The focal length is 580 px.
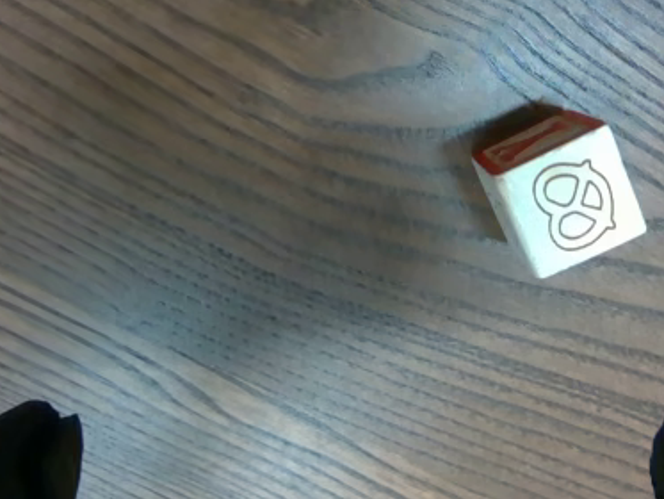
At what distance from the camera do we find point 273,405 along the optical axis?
19.8 cm

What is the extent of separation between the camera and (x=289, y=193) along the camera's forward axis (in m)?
0.172

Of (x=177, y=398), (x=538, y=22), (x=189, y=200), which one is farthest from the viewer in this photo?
(x=177, y=398)

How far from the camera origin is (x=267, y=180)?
171 mm

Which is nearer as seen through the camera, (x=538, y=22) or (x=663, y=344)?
(x=538, y=22)

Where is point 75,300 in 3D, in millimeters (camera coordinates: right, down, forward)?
(-82, 16, 186)

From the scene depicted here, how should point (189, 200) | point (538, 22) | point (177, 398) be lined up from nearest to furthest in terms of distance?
point (538, 22)
point (189, 200)
point (177, 398)

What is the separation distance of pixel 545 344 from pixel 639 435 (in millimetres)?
51

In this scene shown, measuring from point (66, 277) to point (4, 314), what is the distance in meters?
0.026

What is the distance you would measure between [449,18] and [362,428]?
134mm

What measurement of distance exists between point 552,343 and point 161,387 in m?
0.130

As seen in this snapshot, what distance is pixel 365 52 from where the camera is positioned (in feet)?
0.519

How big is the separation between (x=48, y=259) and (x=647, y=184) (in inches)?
7.23

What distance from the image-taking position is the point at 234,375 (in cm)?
19.4

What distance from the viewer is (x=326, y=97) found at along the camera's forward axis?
163mm

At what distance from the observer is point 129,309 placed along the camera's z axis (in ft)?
0.613

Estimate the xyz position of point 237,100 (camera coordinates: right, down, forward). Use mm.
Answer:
(-27, -42, 164)

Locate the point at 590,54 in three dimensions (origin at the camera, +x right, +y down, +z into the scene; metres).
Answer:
(0.072, -0.054, 0.156)

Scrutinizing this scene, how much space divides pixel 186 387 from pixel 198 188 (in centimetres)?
6.9

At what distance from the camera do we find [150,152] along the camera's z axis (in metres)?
0.170

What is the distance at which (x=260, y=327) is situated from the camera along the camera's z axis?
0.188 metres

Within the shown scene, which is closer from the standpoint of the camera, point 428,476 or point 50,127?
point 50,127

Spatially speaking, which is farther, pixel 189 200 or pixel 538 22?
pixel 189 200
